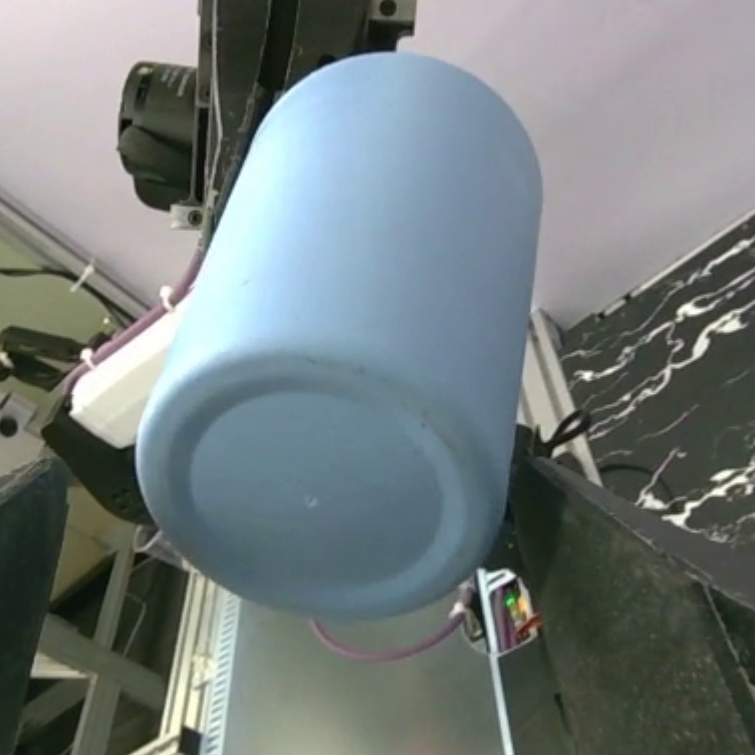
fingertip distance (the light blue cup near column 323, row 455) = 3.1 centimeters
